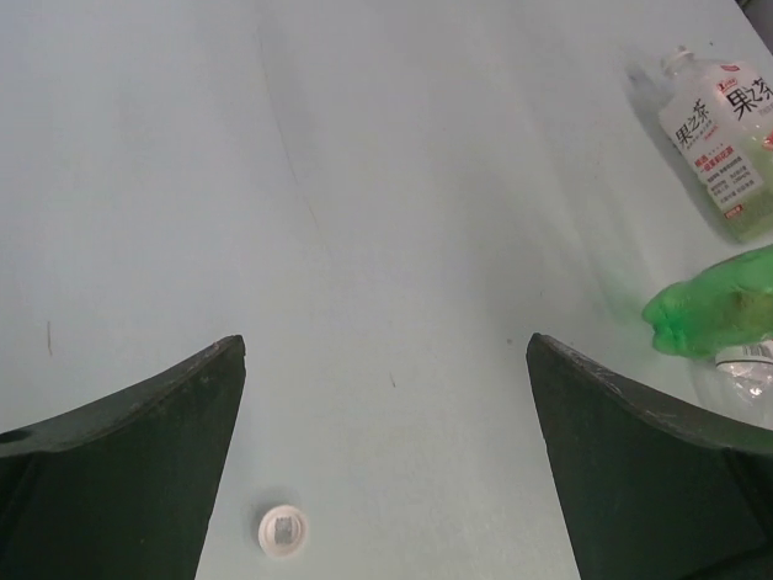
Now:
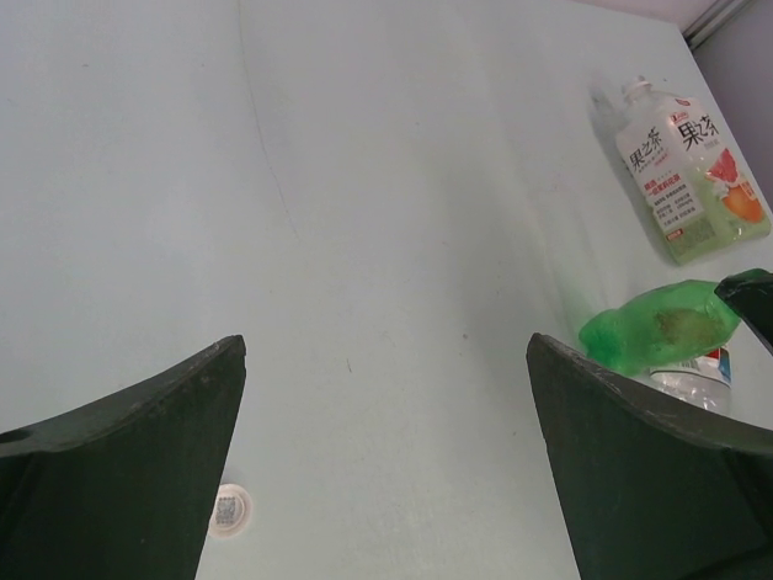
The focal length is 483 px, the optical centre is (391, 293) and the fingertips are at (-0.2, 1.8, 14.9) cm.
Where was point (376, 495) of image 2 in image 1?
[428, 509]
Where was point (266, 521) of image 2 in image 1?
[319, 538]
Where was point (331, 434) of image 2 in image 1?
[378, 448]
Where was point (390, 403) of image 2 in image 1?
[434, 414]
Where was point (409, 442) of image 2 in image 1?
[458, 454]
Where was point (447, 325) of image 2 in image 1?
[485, 331]
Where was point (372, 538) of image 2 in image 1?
[428, 552]
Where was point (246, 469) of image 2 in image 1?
[300, 488]
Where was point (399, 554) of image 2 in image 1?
[457, 567]
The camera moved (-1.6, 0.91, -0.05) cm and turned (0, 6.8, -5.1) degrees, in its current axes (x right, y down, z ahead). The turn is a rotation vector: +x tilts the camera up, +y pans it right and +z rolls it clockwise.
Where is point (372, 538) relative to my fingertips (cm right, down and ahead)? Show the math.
Match in image 1: (428, 552)
Lens distortion: small
With the camera's turn undone = (428, 552) rotated by (0, -6.8, 5.1) degrees = (347, 552)
Disparity in x = 347 - 372 = -25 px
Pixels from centre = 347 - 391 = -44 px
Depth = (focal length * move right - pixels from centre * move ahead) / disparity = (483 * (-1.6) - (-44) * (-0.05)) / (-25) = (-772.8 - 2.2) / (-25) = -775 / (-25) = 31.0 cm
Right of the camera: about -1.3 cm
Down from the camera: about 15.9 cm
From the fingertips = (right, down, depth) - fingertips = (-1.3, 15.9, 31.0) - (-0.2, 1.8, 14.9) = (-1.1, 14.1, 16.1) cm
Between the fingers? no
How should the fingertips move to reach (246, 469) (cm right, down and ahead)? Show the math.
Match in image 1: (300, 488)
Lens distortion: small
With the camera's turn undone = (300, 488) rotated by (0, -6.8, 5.1) degrees = (221, 483)
Disparity in x = 221 - 246 = -25 px
Pixels from centre = 221 - 391 = -170 px
Depth = (focal length * move right - pixels from centre * move ahead) / disparity = (483 * (-1.6) - (-170) * (-0.05)) / (-25) = (-772.8 - 8.5) / (-25) = -781.3 / (-25) = 31.3 cm
Right of the camera = (x - centre x) * depth / focal length = (246 - 391) * 31.3 / 483 = -9.4 cm
Down from the camera = (y - centre y) * depth / focal length = (469 - 293) * 31.3 / 483 = 11.4 cm
From the fingertips = (right, down, depth) - fingertips = (-9.4, 11.4, 31.3) - (-0.2, 1.8, 14.9) = (-9.2, 9.6, 16.4) cm
Between the fingers? no
